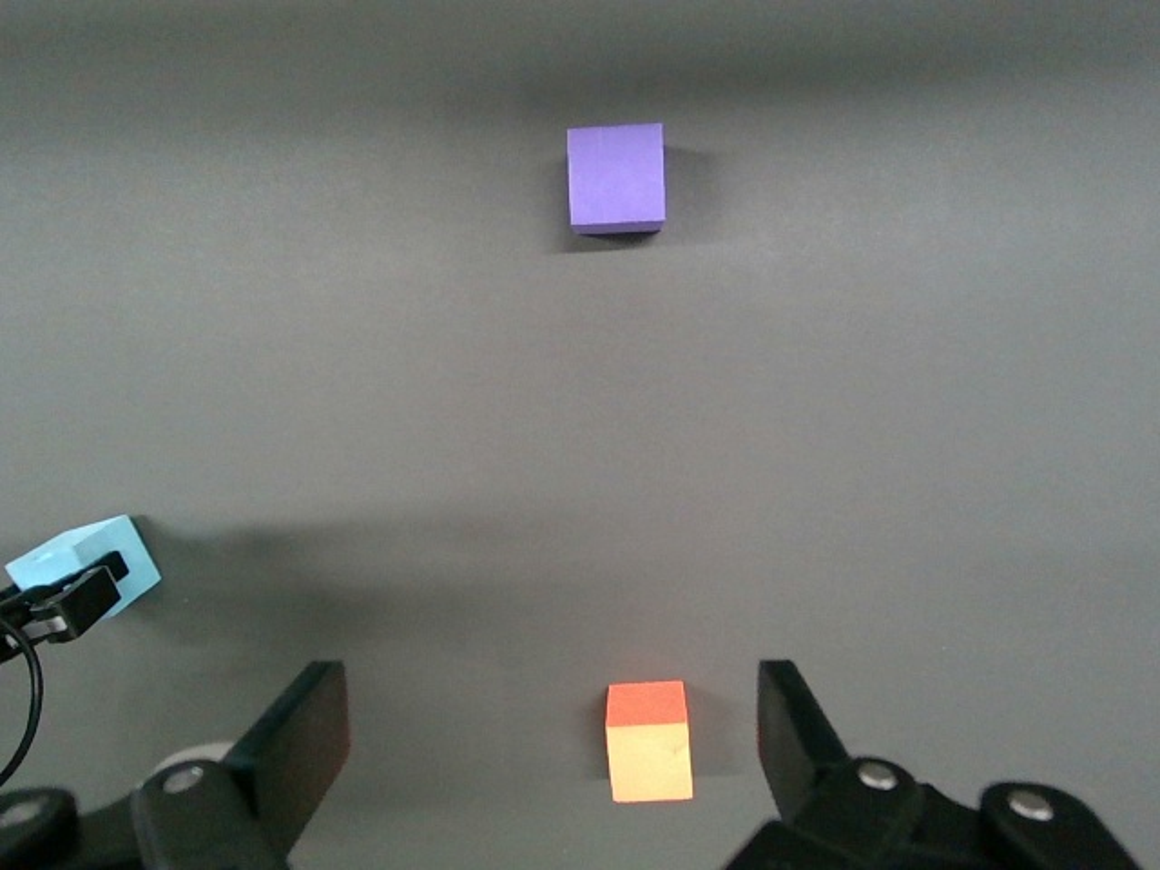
* **the purple block at (613, 162) width:** 59 millimeters
* **the orange block at (646, 724) - width:** 57 millimeters
* **the orange block at (646, 724) camera distance:** 506 millimeters
* **distance from camera to the blue block at (75, 548):** 509 millimeters
* **camera-to-purple block at (613, 162) distance:** 444 millimeters
